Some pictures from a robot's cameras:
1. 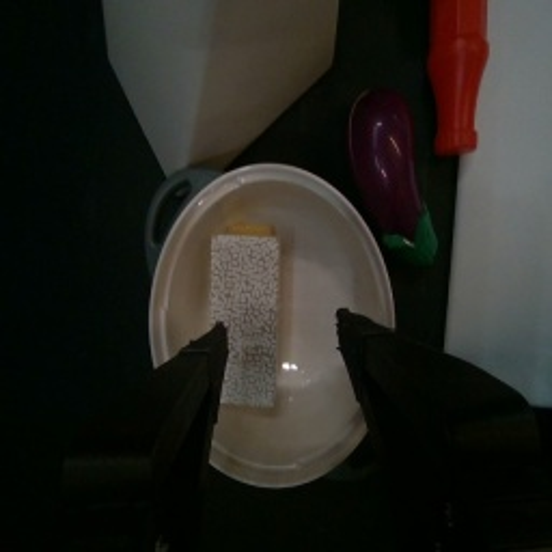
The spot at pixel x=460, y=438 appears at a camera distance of 0.071 m.
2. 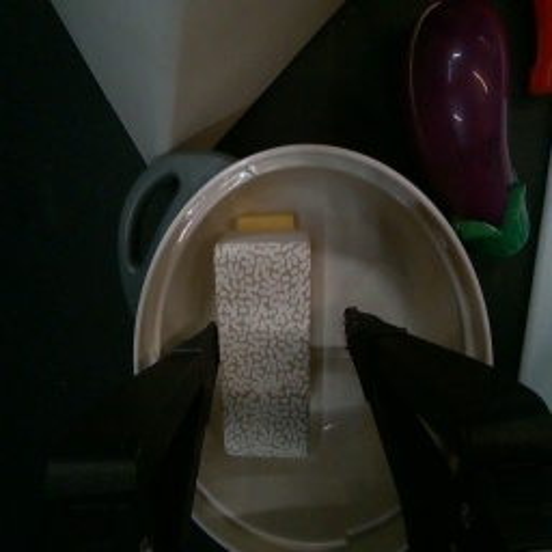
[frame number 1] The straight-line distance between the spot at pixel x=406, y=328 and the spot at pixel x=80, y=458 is 0.181 m.
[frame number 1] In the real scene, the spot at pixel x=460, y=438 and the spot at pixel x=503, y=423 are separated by 0.010 m, point to point.
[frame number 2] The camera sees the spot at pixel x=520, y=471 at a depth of 0.071 m.
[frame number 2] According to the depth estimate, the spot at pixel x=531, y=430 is 0.072 m from the camera.
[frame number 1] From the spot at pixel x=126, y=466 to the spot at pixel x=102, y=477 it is 0.005 m.
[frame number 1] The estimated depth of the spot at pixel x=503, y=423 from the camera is 0.072 m.
